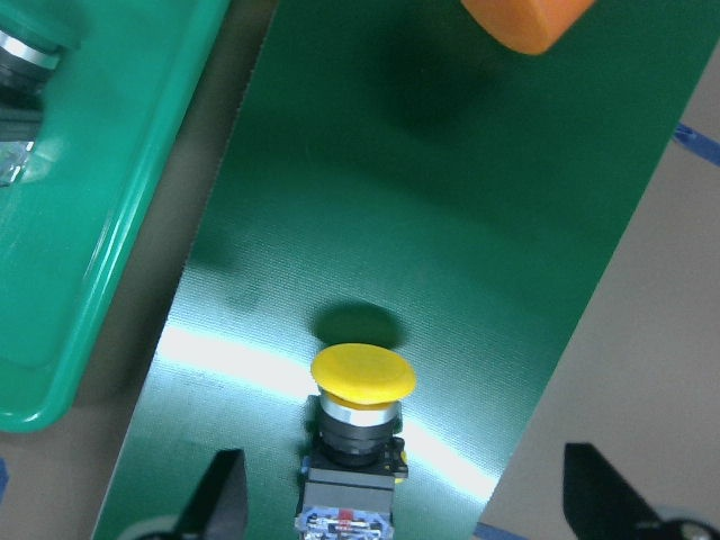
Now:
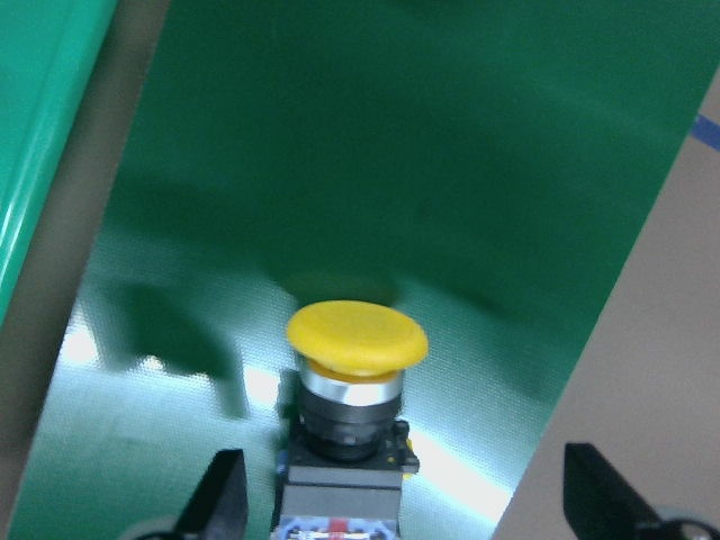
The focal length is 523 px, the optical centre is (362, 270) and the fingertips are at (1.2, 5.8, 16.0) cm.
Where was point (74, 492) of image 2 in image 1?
[151, 480]
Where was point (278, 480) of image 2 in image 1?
[302, 478]
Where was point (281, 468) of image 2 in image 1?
[305, 469]
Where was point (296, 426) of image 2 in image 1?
[317, 438]
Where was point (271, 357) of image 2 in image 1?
[300, 384]
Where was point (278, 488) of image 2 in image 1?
[302, 484]
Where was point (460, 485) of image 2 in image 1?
[455, 473]
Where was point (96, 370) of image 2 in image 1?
[171, 391]
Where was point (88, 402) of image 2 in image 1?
[164, 414]
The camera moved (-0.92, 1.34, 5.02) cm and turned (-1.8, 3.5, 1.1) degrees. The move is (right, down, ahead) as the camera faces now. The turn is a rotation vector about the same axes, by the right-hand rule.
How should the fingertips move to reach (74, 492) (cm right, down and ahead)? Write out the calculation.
Match in image 1: (151, 480)
Lens distortion: small
Without the rotation = (151, 480) rotated by (1.8, -3.5, -1.1) degrees = (120, 471)
Disparity in x = 120 - 74 = 46 px
Pixels from centre = 120 - 362 = -242 px
Depth = (focal length · move right - pixels from centre · move ahead) / disparity = (523 · (-0.92) - (-242) · 5.02) / 46 = (-481.16 - (-1214.84)) / 46 = 733.68 / 46 = 15.9 cm
Right of the camera = (x - centre x) · depth / focal length = (74 - 362) · 15.9 / 523 = -8.8 cm
Down from the camera = (y - centre y) · depth / focal length = (492 - 270) · 15.9 / 523 = 6.7 cm
Offset = (right, down, depth) - fingertips = (-8.8, 6.7, 15.9) - (1.2, 5.8, 16.0) = (-10.0, 0.9, -0.1) cm
Between the fingers? no
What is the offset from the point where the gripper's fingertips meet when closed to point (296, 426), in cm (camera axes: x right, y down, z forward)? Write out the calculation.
Match in image 1: (317, 438)
Lens distortion: small
Without the rotation = (317, 438) rotated by (1.8, -3.5, -1.1) degrees = (288, 422)
Disparity in x = 288 - 296 = -8 px, too small to triangulate
Depth by eye ≈ 14.8 cm
Right of the camera = (x - centre x) · depth / focal length = (296 - 362) · 14.8 / 523 = -1.9 cm
Down from the camera = (y - centre y) · depth / focal length = (426 - 270) · 14.8 / 523 = 4.4 cm
Offset = (right, down, depth) - fingertips = (-1.9, 4.4, 14.8) - (1.2, 5.8, 16.0) = (-3.1, -1.4, -1.2) cm
Between the fingers? maybe
